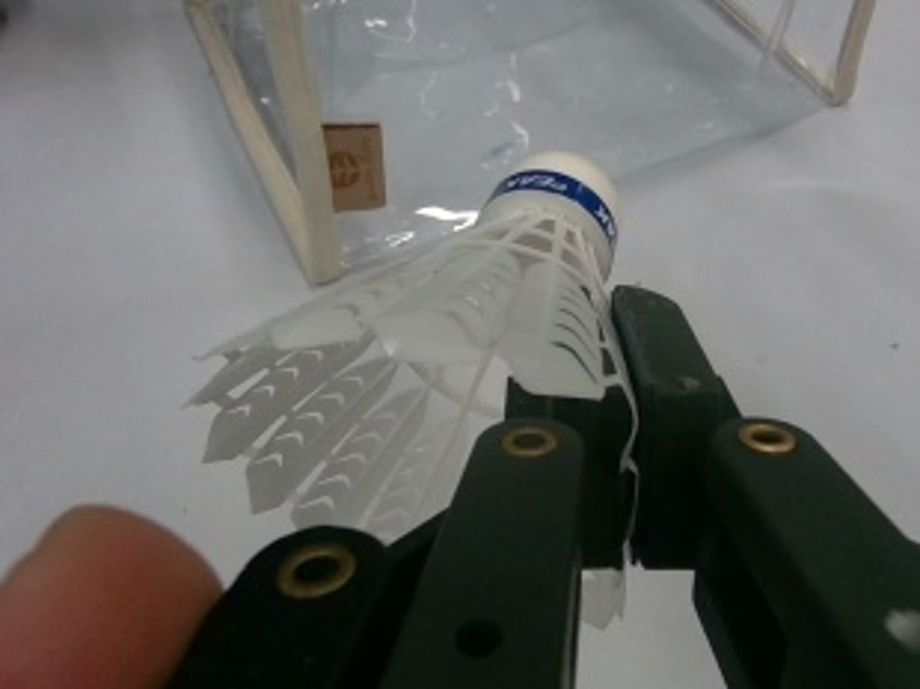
What depth does the camera see the small brown label at? Roughly is fine. Reply in plain English. The distance from the camera to the small brown label is 203 millimetres.
how wide would u say the small brown label is
Roughly is fine. Reply in plain English. In reality, the small brown label is 16 millimetres wide.
